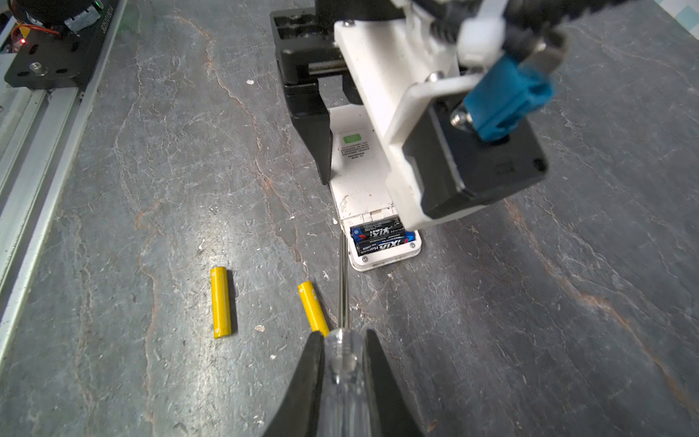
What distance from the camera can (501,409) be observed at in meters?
0.153

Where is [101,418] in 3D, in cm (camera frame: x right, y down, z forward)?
(-14.4, 11.7, 14.5)

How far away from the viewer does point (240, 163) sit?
218mm

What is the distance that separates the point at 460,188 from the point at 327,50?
0.087 meters

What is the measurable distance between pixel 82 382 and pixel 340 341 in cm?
18.4

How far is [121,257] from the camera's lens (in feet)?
0.600

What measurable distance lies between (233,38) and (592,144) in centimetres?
39.4

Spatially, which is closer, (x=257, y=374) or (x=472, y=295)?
(x=257, y=374)

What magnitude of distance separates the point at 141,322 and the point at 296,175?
14.7 centimetres

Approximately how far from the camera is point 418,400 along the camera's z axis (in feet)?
0.502

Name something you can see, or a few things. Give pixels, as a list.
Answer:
- screwdriver (343, 287)

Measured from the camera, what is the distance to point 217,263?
18.3cm

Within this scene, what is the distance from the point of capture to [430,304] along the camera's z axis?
0.577 feet

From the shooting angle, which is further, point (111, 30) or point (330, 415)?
point (111, 30)

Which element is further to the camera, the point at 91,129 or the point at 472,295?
the point at 91,129

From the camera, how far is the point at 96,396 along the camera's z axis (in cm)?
15.0

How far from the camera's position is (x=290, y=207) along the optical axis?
20.3 cm

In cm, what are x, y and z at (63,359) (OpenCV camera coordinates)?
(-17.9, 9.1, 15.7)
